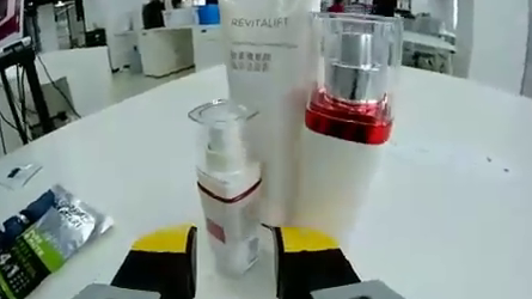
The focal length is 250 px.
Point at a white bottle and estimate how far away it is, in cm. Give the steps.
Pixel: (227, 172)
Edges: (200, 191), (260, 184)
Span in pixels = sqrt((260 - 200)**2 + (191 - 184)**2) = 60 px
Actual span ~ 3.1 cm
Depth = focal length * actual span / span in pixels = 250 * 3.1 / 60 = 12.9 cm
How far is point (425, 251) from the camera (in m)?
0.140
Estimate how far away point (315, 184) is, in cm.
11.0
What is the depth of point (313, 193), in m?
0.112
